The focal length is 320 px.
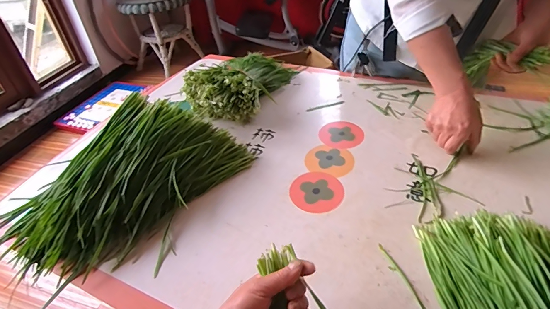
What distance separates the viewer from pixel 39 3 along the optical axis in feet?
6.995

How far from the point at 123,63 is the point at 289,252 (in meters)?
2.510

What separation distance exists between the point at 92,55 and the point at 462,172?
2.423 m

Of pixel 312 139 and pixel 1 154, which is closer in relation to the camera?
pixel 312 139

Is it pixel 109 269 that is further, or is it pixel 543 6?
pixel 543 6

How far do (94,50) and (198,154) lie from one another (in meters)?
2.162

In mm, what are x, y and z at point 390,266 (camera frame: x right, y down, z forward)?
(163, 159, 471)

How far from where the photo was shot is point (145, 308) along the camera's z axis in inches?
17.95

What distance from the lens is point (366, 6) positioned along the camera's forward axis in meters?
0.800

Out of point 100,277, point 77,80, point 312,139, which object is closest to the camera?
point 100,277

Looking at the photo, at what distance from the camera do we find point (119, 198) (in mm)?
518

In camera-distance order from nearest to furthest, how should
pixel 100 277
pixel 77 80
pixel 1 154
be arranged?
pixel 100 277
pixel 1 154
pixel 77 80

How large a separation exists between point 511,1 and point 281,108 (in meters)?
0.570

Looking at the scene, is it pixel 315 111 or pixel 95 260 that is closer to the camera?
pixel 95 260

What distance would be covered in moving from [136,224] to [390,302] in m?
0.391

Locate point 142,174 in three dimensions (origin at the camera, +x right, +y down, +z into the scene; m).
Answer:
(-0.228, 0.034, 0.544)

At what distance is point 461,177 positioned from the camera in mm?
600

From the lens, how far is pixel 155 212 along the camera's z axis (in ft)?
1.762

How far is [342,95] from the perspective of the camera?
2.745ft

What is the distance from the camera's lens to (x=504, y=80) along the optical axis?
2022mm

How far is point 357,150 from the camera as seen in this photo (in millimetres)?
670

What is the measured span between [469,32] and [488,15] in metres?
0.044

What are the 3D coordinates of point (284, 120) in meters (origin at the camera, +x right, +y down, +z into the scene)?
(0.021, -0.080, 0.761)
